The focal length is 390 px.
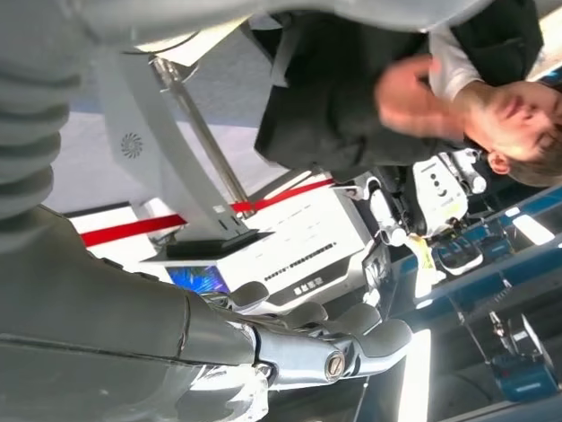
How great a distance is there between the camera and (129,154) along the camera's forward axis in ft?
4.981

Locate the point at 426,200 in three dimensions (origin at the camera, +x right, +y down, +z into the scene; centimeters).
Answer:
(76.1, -5.4, 196.4)

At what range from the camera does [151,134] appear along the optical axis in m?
1.460

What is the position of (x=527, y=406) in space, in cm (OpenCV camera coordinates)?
(135.1, 107.1, 198.2)

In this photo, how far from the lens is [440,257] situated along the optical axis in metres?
2.100

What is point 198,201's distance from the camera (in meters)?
1.425

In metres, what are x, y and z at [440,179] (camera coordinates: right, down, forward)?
(0.836, -0.166, 1.958)

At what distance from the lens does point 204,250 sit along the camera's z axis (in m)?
1.414

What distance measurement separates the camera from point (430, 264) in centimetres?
213.5

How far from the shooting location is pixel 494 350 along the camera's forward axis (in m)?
2.003

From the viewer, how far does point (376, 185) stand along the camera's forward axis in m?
2.060

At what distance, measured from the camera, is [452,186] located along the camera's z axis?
76.66 inches
